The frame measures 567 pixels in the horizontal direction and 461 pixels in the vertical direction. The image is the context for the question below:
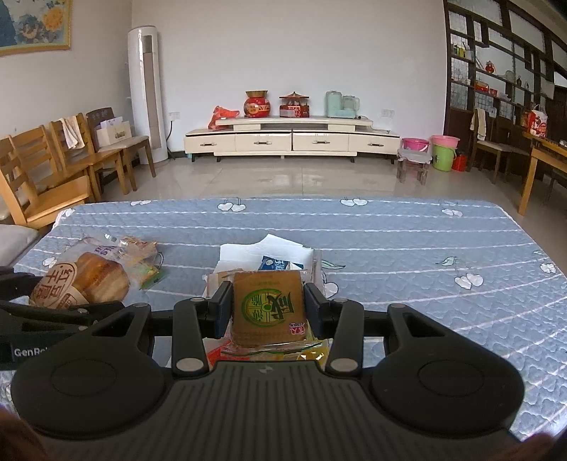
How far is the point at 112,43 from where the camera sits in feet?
6.057

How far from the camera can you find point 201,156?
2807 mm

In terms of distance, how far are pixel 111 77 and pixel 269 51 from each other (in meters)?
1.631

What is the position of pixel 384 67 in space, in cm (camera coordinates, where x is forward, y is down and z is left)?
(215.6, -163.1, -114.4)

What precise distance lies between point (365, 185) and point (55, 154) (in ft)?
8.136

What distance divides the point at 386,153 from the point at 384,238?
234.2 cm

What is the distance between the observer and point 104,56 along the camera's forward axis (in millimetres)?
1811

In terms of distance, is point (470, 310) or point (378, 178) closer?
point (470, 310)

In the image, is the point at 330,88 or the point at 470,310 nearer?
the point at 470,310

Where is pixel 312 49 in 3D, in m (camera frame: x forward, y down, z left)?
(2.166, -1.758, -0.396)

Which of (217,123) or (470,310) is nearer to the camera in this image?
(470,310)

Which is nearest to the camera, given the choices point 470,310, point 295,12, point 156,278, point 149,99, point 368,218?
point 470,310

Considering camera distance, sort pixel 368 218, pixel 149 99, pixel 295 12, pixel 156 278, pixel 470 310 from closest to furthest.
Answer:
pixel 470 310 < pixel 156 278 < pixel 368 218 < pixel 295 12 < pixel 149 99

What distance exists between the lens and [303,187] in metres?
2.035

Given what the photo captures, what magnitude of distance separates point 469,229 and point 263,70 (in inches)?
97.76

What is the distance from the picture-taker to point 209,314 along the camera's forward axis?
0.097m

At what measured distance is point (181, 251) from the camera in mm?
461

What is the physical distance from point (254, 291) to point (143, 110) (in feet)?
9.319

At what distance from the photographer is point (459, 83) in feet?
6.769

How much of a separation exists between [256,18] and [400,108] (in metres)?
1.750

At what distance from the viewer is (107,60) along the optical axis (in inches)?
73.62

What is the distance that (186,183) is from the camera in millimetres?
2166

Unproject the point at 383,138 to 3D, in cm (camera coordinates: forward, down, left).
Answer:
(238.1, -89.2, -111.4)
